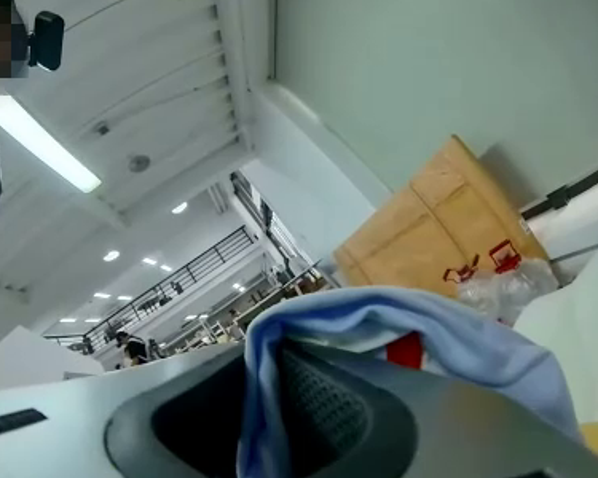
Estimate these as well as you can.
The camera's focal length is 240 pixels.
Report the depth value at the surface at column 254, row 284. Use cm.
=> Somewhere near 436.3 centimeters.
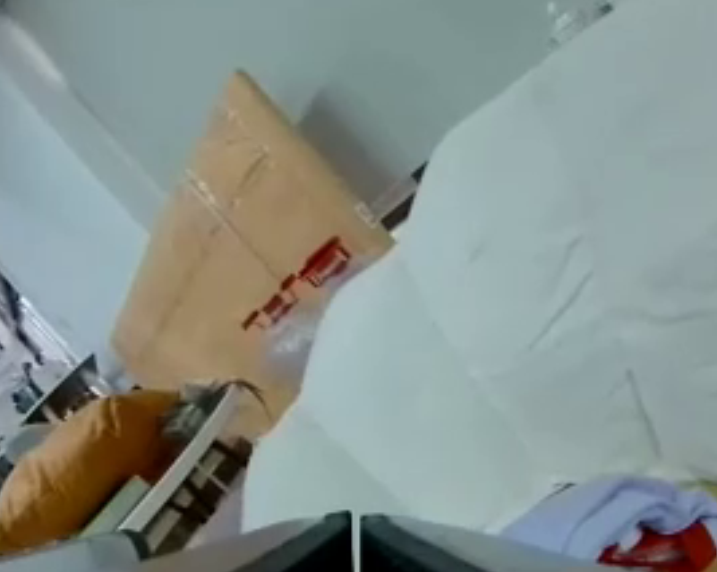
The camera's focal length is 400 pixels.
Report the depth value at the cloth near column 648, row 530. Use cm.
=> Somewhere near 21.9 centimeters.
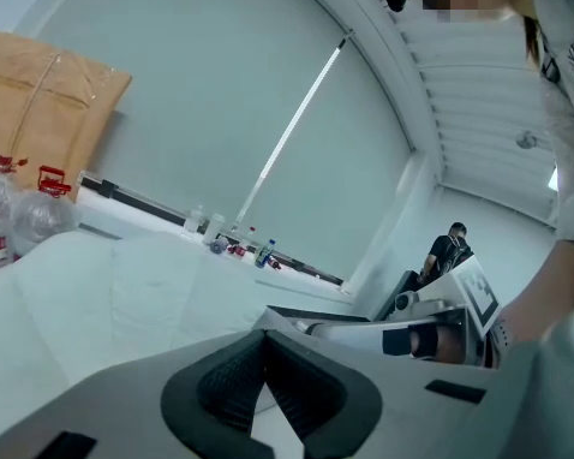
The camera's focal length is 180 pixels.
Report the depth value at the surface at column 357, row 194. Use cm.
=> Somewhere near 200.4 centimeters.
